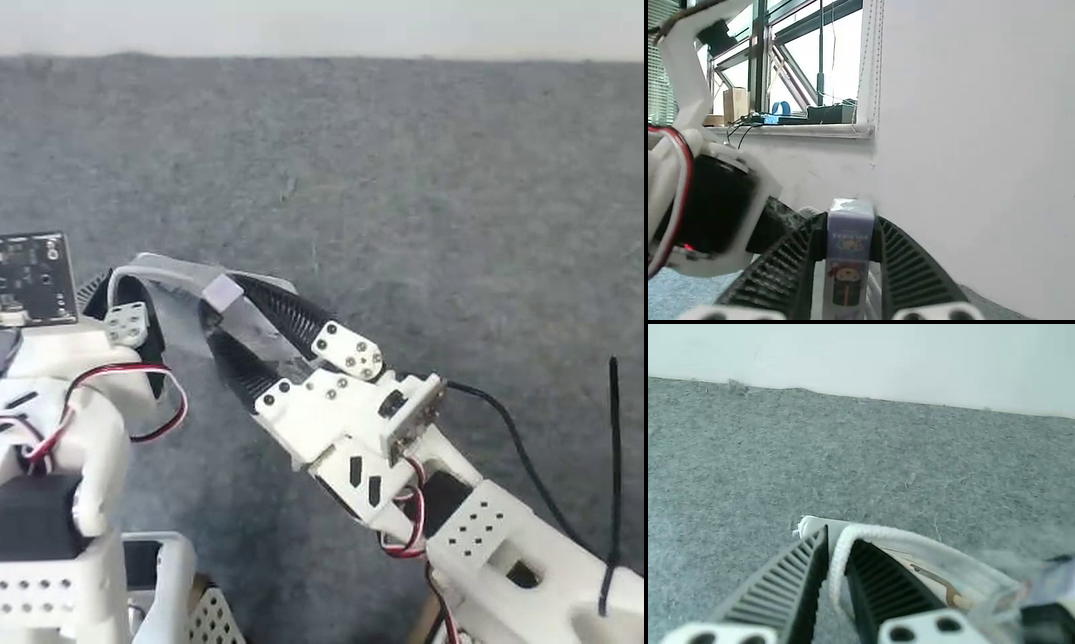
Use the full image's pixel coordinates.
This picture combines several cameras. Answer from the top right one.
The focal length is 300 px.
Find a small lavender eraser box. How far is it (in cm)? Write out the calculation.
Position in the image: (848, 257)
Edges: (826, 258), (869, 261)
Size in the image = sqrt((869 - 826)^2 + (261 - 258)^2) = 43 px
True size ≈ 1.7 cm
Depth = focal length * true size / size in the image = 300 * 1.7 / 43 = 11.9 cm
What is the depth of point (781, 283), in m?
0.085
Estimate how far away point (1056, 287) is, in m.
0.387
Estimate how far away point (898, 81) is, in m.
0.609
